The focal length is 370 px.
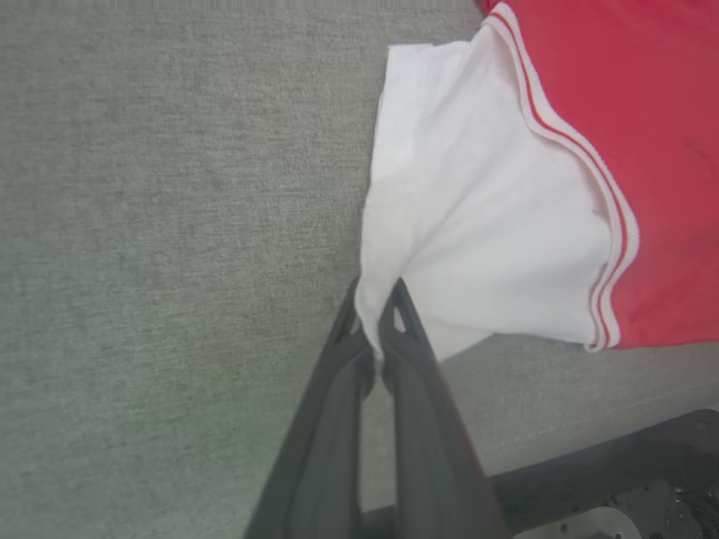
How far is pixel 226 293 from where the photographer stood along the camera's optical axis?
0.442ft

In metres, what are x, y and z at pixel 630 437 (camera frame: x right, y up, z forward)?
(0.130, -0.081, 0.163)

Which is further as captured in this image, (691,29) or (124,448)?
(691,29)

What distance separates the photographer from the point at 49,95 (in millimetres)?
135

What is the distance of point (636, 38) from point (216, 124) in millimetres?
204

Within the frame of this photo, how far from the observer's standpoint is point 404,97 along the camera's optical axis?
0.475 feet

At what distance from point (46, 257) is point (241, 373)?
76 millimetres

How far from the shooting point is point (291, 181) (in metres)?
0.14

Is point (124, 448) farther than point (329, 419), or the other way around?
point (124, 448)

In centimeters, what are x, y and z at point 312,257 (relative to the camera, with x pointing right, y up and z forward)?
(-1.7, 0.4, 14.0)

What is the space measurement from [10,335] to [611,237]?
0.22 m

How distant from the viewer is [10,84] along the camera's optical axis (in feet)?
0.44

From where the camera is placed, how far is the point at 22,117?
5.23 inches

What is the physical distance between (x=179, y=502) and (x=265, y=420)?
0.125ft

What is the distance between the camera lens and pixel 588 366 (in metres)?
0.15

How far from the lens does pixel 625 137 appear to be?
15.5 cm

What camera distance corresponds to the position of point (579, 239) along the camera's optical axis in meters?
0.14

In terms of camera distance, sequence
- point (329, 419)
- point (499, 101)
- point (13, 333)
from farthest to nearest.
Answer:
point (499, 101) > point (13, 333) > point (329, 419)

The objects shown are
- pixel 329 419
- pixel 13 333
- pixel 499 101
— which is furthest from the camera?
pixel 499 101

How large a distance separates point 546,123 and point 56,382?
20.7 centimetres

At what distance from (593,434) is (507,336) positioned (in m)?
0.07

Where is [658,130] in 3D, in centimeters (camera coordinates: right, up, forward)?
(14.4, 6.7, 15.8)
